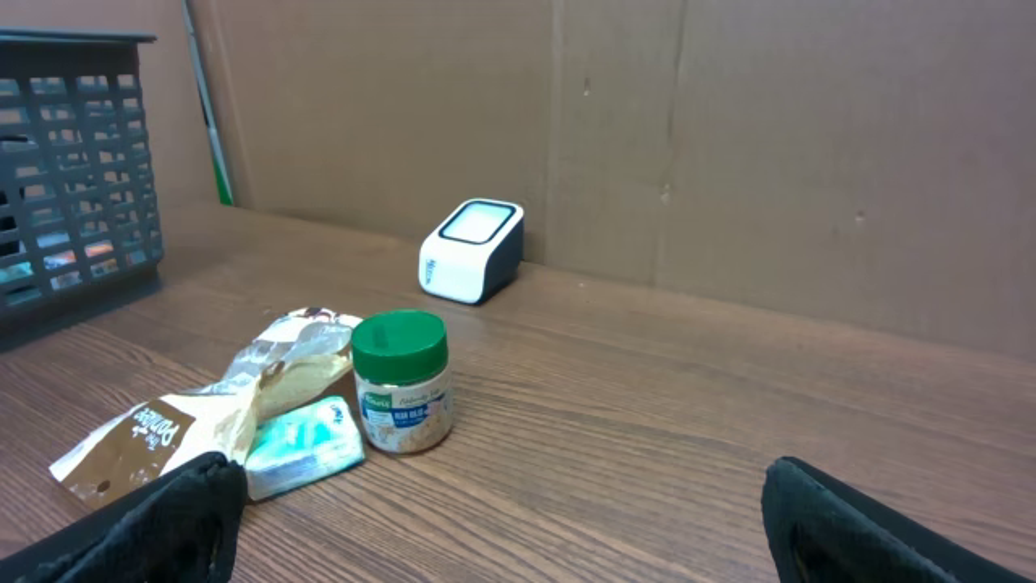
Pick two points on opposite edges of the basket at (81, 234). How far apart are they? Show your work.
True size ~ 25.5 cm
Endpoints: (81, 33), (81, 290)
Apparent size = 290 - 33 = 257 px
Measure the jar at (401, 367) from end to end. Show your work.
True size ~ 10.1 cm
Endpoints: (395, 311), (412, 452)
Apparent size = sqrt((412 - 395)**2 + (452 - 311)**2) = 142 px
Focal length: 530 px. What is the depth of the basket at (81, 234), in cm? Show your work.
Distance from the camera = focal length * true size / apparent size = 530 * 25.5 / 257 = 52.6 cm
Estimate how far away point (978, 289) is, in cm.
49.2
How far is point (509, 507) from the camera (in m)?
0.331
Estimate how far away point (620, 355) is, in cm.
49.8
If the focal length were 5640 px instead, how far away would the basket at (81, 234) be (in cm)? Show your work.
Distance from the camera = focal length * true size / apparent size = 5640 * 25.5 / 257 = 559.6 cm
